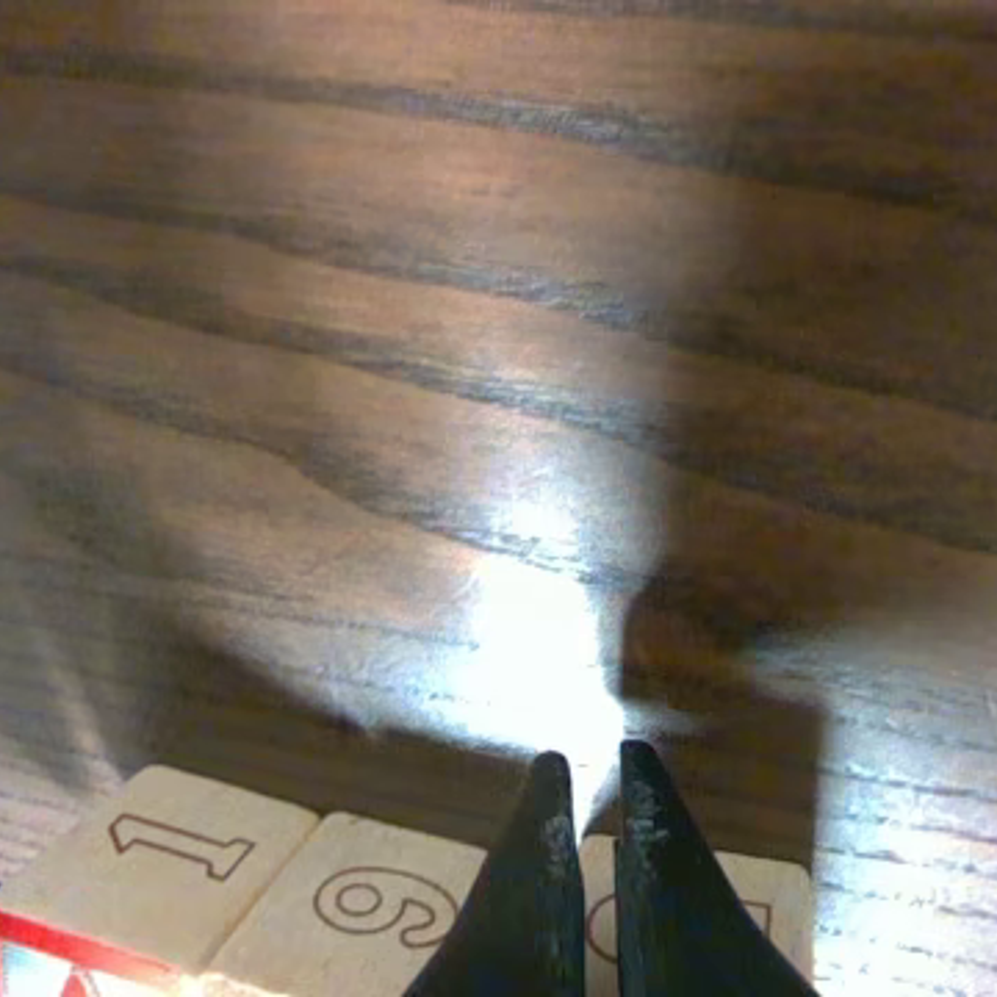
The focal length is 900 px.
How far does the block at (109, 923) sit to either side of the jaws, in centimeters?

5.3cm to the left.

